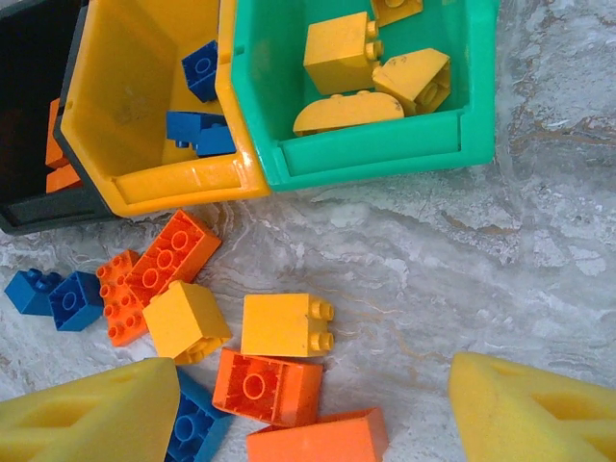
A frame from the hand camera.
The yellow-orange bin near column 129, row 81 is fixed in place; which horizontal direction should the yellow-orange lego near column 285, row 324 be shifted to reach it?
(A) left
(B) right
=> (A) left
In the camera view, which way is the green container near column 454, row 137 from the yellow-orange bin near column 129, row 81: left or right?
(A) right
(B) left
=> (A) right
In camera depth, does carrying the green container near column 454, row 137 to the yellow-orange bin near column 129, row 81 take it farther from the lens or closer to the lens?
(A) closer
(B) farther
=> (B) farther
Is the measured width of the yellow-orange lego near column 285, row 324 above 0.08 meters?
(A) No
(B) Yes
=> (A) No
